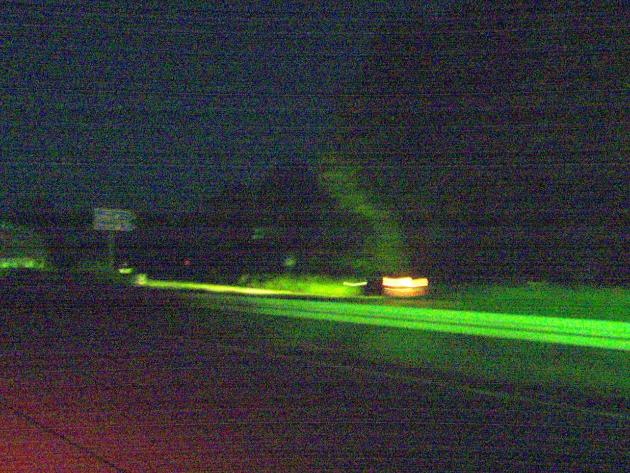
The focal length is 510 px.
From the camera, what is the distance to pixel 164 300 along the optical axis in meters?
12.2

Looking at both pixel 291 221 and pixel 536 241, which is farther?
pixel 291 221

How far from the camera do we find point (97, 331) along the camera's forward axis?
427 inches

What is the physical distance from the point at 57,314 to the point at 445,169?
56.5 ft

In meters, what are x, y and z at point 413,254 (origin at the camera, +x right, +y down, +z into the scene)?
(6.72, 1.21, 34.06)

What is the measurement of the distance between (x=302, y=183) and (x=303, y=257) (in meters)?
23.6

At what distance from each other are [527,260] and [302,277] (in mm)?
18701

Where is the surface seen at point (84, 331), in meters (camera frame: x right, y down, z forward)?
(-4.79, 1.94, 10.79)

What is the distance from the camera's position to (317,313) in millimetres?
8738

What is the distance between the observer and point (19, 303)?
1820cm

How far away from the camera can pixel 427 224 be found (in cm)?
3227

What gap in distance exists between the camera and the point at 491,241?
1073 inches

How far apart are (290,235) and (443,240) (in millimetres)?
35860

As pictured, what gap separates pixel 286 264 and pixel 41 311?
3581cm

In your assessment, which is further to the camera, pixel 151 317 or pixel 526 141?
pixel 526 141

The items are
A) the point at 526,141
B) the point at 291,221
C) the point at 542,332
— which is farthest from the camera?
the point at 291,221

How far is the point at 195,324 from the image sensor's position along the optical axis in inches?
428

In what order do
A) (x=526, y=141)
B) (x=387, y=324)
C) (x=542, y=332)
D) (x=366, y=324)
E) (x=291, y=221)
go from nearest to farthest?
(x=542, y=332), (x=387, y=324), (x=366, y=324), (x=526, y=141), (x=291, y=221)

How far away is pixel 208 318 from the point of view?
422 inches

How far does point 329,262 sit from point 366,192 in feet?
34.8

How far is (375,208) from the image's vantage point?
33.0m

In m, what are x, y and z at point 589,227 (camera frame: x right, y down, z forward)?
(14.26, -0.45, 25.76)

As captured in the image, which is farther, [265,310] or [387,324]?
[265,310]
